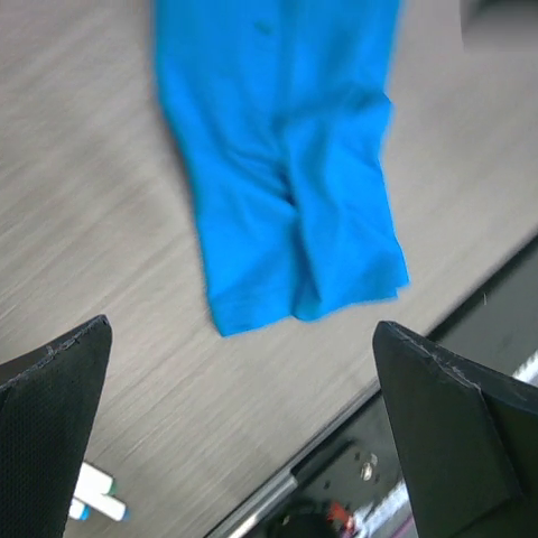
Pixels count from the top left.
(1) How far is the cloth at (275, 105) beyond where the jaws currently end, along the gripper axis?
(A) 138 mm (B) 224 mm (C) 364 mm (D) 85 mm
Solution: (B)
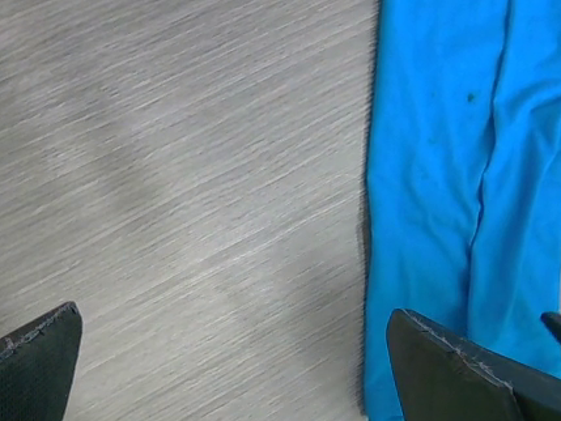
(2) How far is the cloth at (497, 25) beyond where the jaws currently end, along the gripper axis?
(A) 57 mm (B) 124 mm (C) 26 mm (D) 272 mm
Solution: (D)
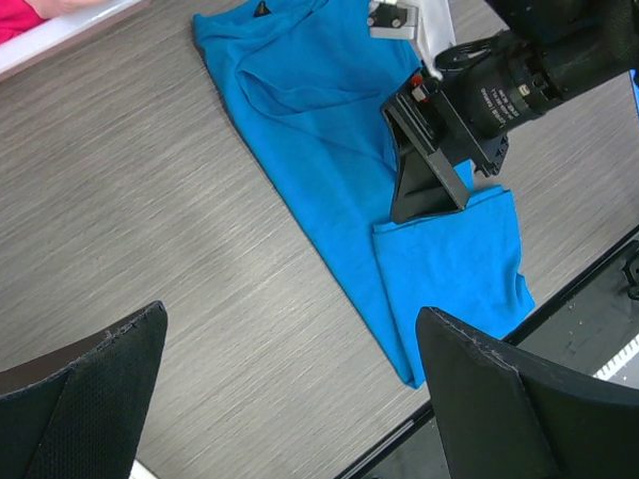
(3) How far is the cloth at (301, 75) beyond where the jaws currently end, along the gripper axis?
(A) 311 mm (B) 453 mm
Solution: (A)
